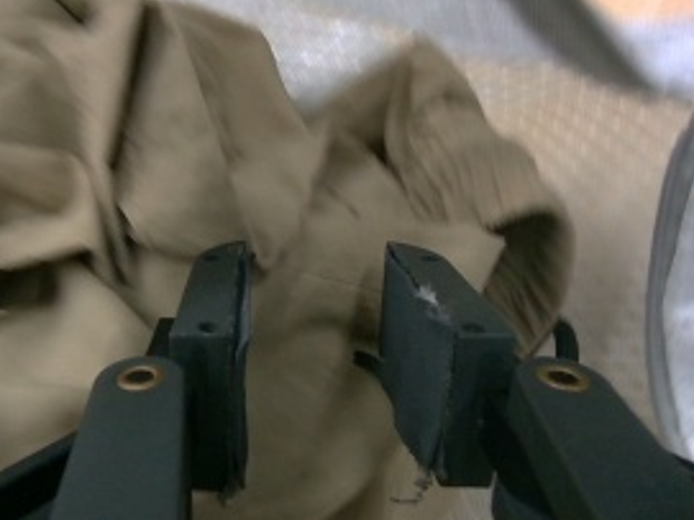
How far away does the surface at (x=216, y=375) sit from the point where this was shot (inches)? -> about 2.8 in
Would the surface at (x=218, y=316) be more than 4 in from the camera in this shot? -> no
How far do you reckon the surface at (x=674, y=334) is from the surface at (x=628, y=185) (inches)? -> about 2.9 in
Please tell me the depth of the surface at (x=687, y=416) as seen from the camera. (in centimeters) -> about 18.6 cm
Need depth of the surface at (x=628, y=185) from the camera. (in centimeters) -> about 25.1 cm
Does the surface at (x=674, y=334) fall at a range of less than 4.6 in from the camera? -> no
